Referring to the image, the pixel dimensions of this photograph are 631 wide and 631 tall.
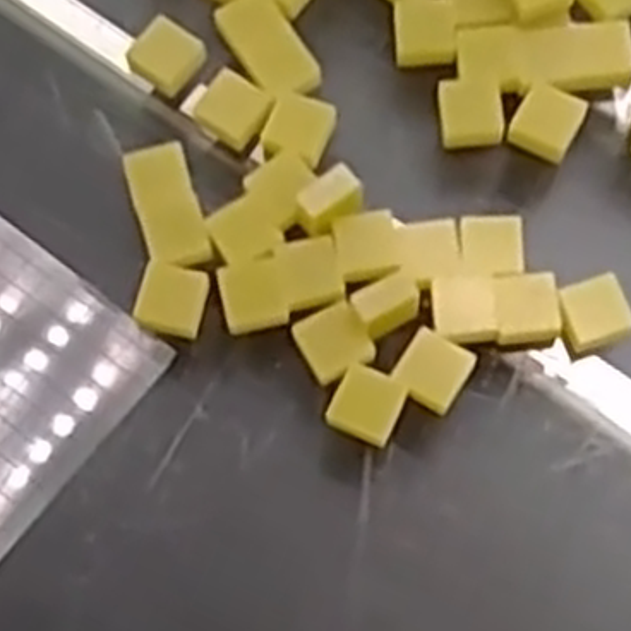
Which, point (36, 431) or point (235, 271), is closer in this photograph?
point (235, 271)

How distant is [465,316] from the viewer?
207 mm

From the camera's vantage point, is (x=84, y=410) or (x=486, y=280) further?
(x=84, y=410)

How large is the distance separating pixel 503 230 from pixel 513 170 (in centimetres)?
2.6

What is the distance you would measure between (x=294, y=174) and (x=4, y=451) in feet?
7.812

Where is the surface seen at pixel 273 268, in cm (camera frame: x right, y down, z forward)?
(-0.7, -0.8, 21.0)

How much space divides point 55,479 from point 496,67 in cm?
249.5

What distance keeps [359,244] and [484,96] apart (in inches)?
1.39

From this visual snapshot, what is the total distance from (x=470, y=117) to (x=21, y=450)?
93.67 inches

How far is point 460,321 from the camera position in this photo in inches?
8.15

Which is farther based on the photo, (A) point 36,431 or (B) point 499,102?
(A) point 36,431

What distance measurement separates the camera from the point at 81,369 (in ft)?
8.405

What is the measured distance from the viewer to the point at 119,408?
8.398 ft

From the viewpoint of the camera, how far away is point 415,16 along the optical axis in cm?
22.7

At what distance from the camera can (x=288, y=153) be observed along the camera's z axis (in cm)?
21.8

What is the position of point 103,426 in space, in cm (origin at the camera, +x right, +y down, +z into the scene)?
(-43.7, 22.8, 258.9)

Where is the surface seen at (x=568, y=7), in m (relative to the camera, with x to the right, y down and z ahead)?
(0.045, -0.054, 0.226)

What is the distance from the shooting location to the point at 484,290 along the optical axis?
0.209 metres

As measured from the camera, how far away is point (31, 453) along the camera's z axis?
250.9cm

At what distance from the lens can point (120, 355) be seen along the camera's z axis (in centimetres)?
253.1
